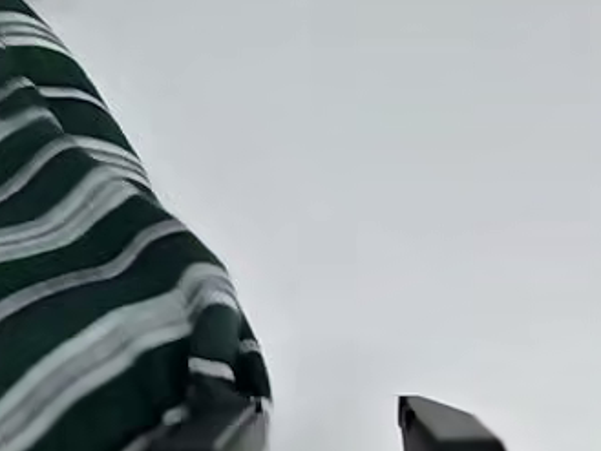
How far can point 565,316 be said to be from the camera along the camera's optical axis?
0.174 metres

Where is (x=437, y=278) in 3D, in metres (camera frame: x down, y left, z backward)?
(0.017, -0.046, -0.182)

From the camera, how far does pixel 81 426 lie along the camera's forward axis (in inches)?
5.35

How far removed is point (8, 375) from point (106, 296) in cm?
3.1

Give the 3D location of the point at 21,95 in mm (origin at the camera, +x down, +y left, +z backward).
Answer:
(-40, 89, -201)

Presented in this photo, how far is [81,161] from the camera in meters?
0.186

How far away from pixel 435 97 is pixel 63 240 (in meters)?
0.147

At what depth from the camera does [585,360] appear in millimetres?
165

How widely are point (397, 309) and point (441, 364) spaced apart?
23 millimetres

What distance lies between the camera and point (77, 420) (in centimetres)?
13.6

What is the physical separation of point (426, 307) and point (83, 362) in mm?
101

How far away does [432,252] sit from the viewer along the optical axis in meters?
0.188

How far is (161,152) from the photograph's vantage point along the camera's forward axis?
0.660 ft

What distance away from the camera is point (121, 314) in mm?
152

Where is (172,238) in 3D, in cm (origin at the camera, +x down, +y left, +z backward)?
(0.4, 3.7, -16.9)

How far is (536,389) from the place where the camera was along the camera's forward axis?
0.158 metres

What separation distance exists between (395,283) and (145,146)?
96mm
